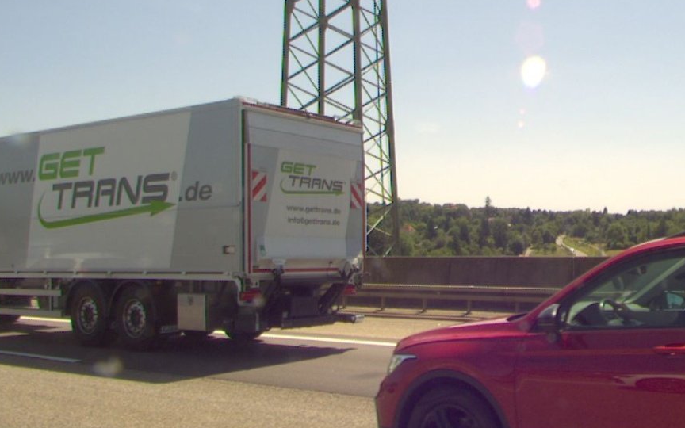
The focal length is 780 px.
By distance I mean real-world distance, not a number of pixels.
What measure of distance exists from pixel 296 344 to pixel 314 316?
1367 millimetres

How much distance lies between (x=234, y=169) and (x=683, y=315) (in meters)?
7.89

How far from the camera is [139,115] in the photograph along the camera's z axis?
1321 centimetres

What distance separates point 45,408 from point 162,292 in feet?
15.4

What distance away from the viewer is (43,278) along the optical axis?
1644 centimetres

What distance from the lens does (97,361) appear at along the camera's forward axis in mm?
12058

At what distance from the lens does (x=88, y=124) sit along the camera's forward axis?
14030mm

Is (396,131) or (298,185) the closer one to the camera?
(298,185)

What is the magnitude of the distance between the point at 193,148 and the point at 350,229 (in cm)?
266

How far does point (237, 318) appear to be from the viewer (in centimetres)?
1216

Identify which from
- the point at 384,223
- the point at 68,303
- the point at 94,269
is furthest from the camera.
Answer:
the point at 384,223

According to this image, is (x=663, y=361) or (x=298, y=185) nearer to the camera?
(x=663, y=361)

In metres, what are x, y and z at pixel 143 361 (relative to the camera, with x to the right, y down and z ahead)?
(-2.78, 2.05, 11.96)

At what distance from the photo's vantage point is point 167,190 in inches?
505

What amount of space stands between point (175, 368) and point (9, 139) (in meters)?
6.83

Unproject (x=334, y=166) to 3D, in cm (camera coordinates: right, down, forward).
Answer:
(-8, -73, 1285)

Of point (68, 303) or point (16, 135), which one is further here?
point (68, 303)

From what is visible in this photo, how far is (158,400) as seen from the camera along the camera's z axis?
28.4 ft

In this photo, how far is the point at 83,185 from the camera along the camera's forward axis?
562 inches

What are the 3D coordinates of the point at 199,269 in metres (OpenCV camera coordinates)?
(-2.03, 0.80, 12.12)

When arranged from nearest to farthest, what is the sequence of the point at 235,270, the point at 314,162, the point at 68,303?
the point at 235,270 < the point at 314,162 < the point at 68,303

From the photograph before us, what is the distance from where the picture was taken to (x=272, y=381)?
968 cm

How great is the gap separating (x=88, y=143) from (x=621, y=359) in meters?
11.8
